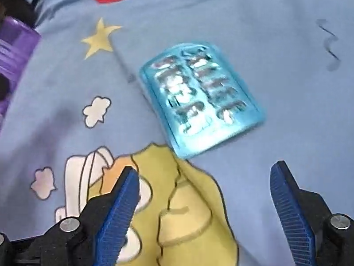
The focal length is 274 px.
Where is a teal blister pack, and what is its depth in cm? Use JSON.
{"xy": [200, 97], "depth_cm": 19.8}
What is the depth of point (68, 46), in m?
0.279
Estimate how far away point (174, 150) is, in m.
0.184
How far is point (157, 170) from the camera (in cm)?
18.6
